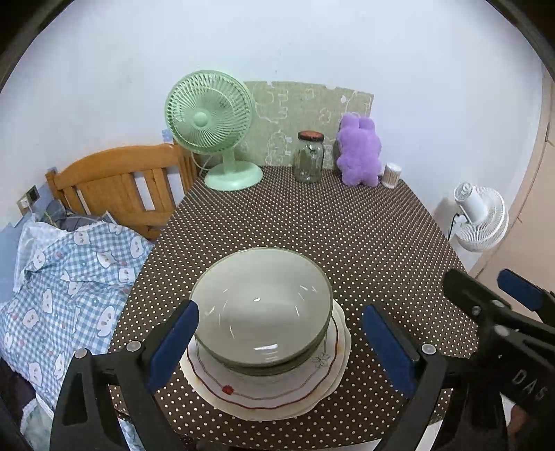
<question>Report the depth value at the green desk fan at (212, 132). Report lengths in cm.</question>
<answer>Somewhere near 40.6 centimeters.</answer>
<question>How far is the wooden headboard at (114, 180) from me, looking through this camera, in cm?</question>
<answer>Around 64.3 centimeters.</answer>
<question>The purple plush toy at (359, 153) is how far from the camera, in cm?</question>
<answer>It's about 53.6 centimeters away.</answer>
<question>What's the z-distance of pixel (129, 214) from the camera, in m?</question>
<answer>Looks like 0.760 meters.</answer>
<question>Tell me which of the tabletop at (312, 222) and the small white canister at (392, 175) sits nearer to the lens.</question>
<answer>It looks like the tabletop is nearer.</answer>
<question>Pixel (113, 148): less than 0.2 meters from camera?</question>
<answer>no</answer>
